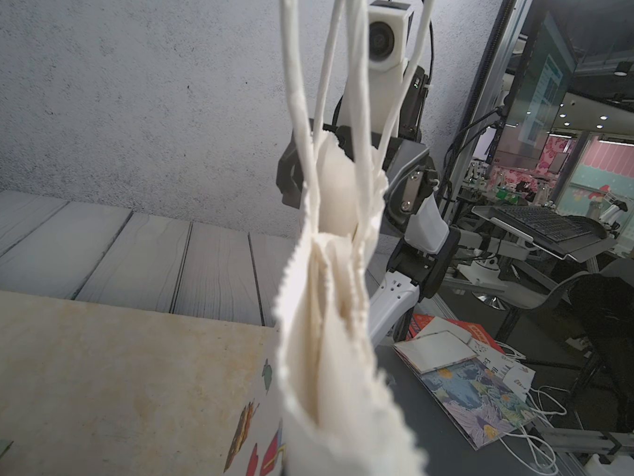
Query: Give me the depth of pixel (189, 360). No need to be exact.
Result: 607 millimeters
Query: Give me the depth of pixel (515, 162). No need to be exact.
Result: 620 millimeters
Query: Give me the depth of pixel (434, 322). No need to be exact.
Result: 908 millimeters
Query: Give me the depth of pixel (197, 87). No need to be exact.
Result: 599 millimeters
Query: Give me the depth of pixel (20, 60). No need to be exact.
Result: 552 millimeters
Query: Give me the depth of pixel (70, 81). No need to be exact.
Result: 573 millimeters
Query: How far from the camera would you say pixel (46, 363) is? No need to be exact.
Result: 522 millimeters
